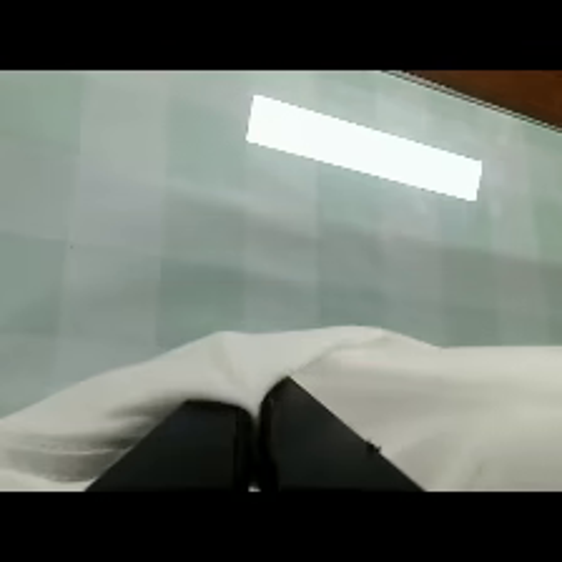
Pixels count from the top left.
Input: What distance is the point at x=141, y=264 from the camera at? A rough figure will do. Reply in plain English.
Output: The point at x=141, y=264 is at a depth of 252 millimeters.
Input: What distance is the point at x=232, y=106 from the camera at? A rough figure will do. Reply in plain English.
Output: The point at x=232, y=106 is at a depth of 295 millimeters.
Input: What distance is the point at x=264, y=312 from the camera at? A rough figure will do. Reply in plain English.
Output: The point at x=264, y=312 is at a depth of 271 millimeters.
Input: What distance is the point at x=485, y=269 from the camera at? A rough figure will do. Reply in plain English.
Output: The point at x=485, y=269 is at a depth of 339 millimeters.
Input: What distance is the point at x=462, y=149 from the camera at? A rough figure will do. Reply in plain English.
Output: The point at x=462, y=149 is at a depth of 359 millimeters.
